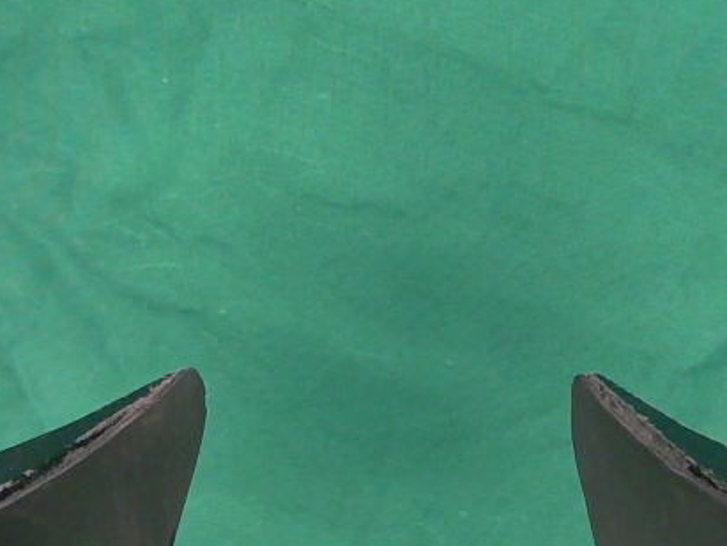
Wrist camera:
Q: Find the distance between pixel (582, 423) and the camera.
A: 13.7 cm
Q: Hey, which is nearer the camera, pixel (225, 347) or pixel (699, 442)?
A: pixel (699, 442)
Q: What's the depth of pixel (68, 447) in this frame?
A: 10.0 cm
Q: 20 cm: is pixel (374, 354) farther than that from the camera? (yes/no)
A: yes
